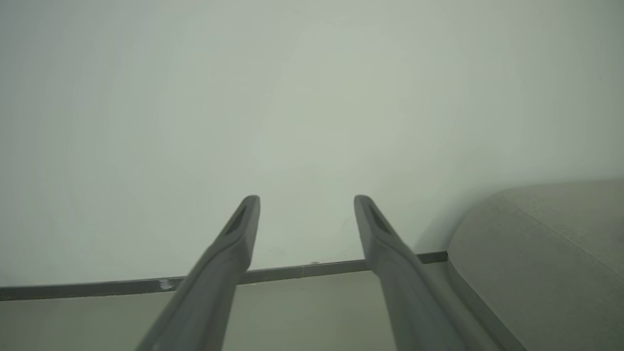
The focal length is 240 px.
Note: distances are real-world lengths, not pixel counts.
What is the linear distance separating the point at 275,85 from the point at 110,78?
26.8 cm

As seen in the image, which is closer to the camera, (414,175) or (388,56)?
(388,56)

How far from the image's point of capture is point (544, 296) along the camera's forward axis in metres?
0.409

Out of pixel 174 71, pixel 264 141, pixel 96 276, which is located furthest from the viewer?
pixel 96 276

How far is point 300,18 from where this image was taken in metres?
0.371

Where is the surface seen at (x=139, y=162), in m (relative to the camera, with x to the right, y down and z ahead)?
(-0.335, -0.049, 0.447)

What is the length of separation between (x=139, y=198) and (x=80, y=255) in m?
0.237

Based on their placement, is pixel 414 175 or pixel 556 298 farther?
pixel 414 175

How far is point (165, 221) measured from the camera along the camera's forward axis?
1.719 feet

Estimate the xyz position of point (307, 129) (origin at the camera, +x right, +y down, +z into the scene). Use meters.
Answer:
(-0.011, -0.116, 0.469)

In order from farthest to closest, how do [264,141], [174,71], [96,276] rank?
[96,276]
[264,141]
[174,71]

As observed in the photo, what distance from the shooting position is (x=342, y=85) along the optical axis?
1.427 ft

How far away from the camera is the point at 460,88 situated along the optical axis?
0.473 meters

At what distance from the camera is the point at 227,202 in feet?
1.726

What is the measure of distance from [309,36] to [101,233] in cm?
60.1

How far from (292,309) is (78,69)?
0.632m

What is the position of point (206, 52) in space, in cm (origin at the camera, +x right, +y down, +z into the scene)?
(-17.2, -21.9, 37.4)

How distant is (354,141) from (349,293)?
0.414 meters

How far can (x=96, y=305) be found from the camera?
0.532 m

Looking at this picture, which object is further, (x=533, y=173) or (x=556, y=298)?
(x=533, y=173)

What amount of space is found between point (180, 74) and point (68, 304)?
0.610 m

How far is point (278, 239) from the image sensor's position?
0.608 meters

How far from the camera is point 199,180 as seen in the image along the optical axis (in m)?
0.487
